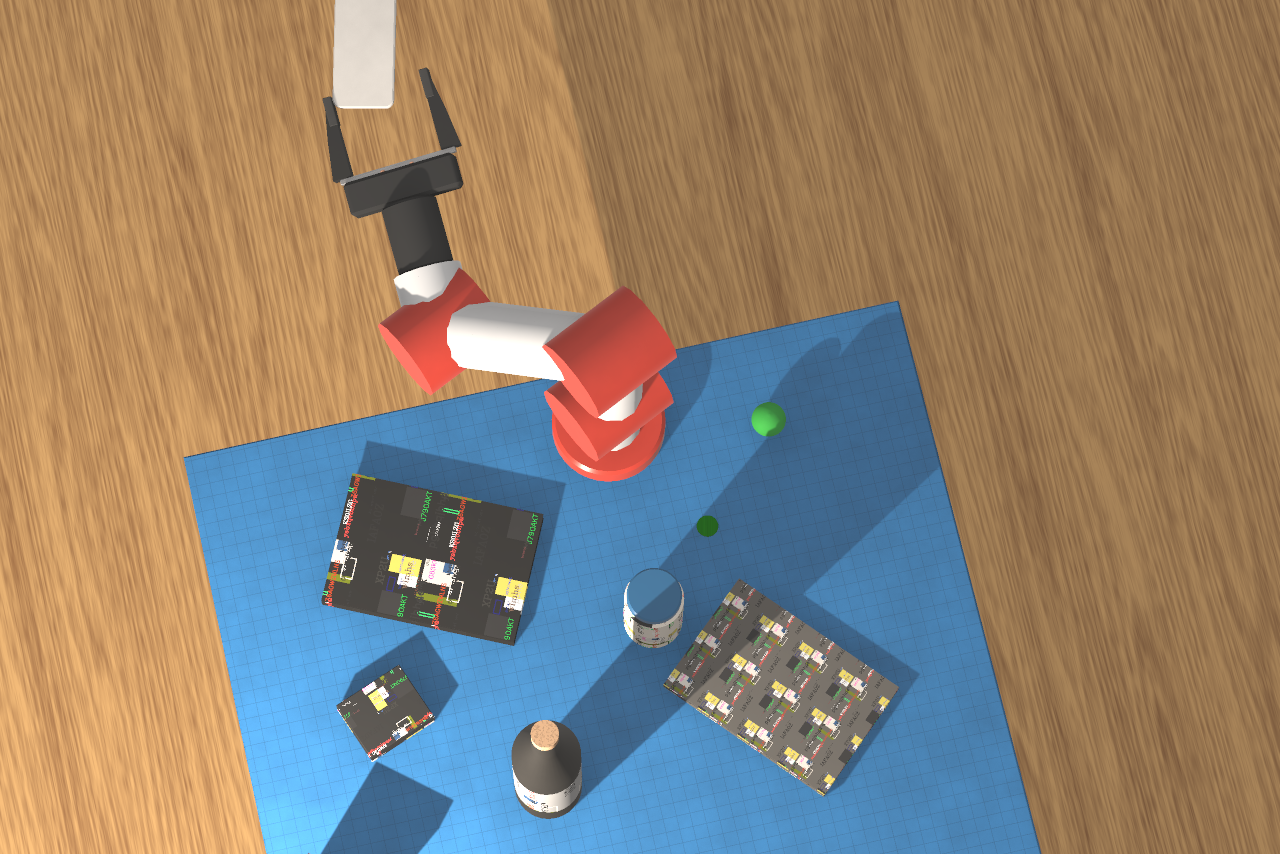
will need to grip the book at column 781, row 687, how wide is it
Answer in m.
Answer:
About 0.15 m, judging by the image.
Looking at this photo, what's the depth of the book at column 781, row 687 (m)?
Answer:
Approximately 4.73 m.
